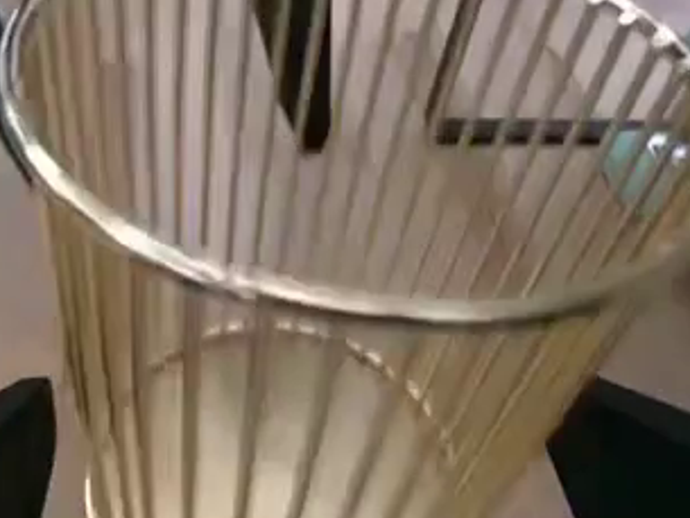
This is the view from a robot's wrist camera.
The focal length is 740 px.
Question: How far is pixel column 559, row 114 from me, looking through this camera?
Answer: 0.118 m

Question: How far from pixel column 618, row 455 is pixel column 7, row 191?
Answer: 0.179 m

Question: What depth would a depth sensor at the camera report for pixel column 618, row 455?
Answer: 0.091 m

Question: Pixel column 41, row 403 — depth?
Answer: 0.095 m

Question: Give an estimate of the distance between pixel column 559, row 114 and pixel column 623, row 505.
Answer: 0.058 m

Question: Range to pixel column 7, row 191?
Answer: 0.205 m

